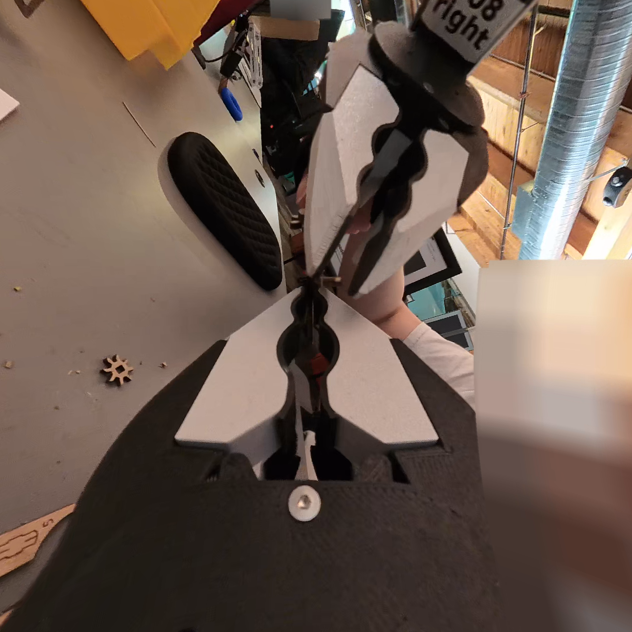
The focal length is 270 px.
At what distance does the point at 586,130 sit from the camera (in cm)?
210.3

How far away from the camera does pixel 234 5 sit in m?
0.537

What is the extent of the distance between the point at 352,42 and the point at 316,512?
0.181 metres

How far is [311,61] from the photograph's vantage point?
1.636m

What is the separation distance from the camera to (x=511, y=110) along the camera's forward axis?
374.6 cm

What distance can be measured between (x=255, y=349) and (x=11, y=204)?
129 millimetres

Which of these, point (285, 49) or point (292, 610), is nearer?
point (292, 610)

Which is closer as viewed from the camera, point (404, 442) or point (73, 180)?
point (404, 442)

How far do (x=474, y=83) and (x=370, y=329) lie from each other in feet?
17.242

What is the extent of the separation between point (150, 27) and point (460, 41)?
0.810 ft

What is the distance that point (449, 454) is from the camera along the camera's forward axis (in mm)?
62

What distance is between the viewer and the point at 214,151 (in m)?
0.303

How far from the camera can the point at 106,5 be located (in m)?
0.212

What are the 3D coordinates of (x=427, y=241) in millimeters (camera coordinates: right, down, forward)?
(280, -188, 687)

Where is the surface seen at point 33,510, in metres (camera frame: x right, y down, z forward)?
(-0.094, 0.064, 0.091)

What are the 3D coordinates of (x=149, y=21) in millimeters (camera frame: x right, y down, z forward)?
(-137, -242, 220)

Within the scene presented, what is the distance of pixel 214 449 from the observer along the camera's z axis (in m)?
0.064

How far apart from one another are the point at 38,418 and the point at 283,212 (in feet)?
13.069

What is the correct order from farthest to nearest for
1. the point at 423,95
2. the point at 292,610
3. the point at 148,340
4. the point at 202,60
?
the point at 202,60 > the point at 148,340 > the point at 423,95 > the point at 292,610

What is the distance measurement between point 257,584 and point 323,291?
9.7 centimetres

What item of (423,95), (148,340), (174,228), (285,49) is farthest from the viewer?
(285,49)

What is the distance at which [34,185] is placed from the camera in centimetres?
12.8

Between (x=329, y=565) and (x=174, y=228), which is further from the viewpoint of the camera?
(x=174, y=228)
